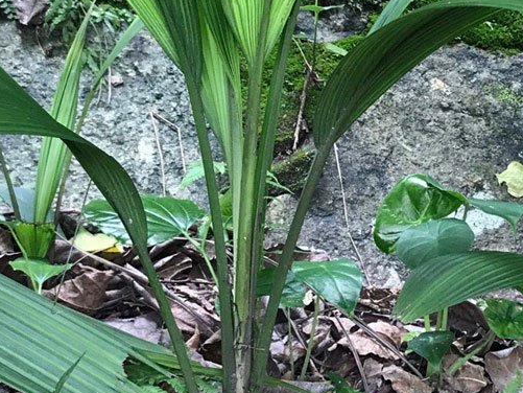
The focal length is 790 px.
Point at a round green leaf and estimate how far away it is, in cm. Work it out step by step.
Position in the image: (157, 218)
Endpoints: (84, 218), (204, 217)
Apparent size = √((204 - 84)² + (218 - 217)²) = 120 px
Actual size ≈ 8.7 cm
Distance = focal length × actual size / apparent size = 790 × 8.7 / 120 = 57.3 cm
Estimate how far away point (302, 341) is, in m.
0.65
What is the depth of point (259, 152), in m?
0.48
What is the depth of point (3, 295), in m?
0.45
